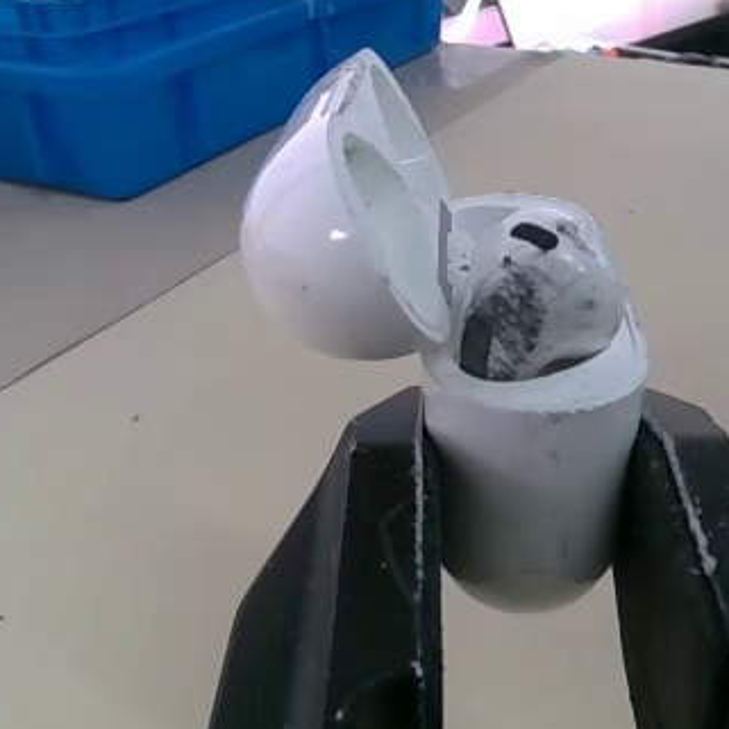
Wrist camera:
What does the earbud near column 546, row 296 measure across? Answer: 0.5 in.
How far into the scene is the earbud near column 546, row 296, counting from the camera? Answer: 3.0 in.
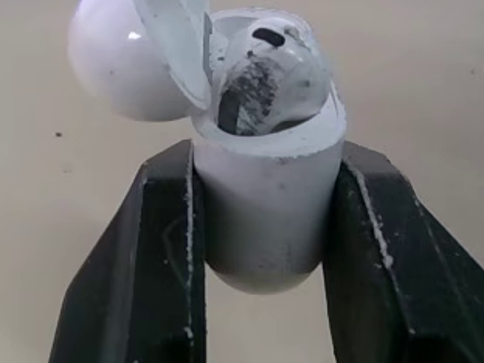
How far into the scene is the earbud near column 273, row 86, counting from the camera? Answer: 3.0 in.
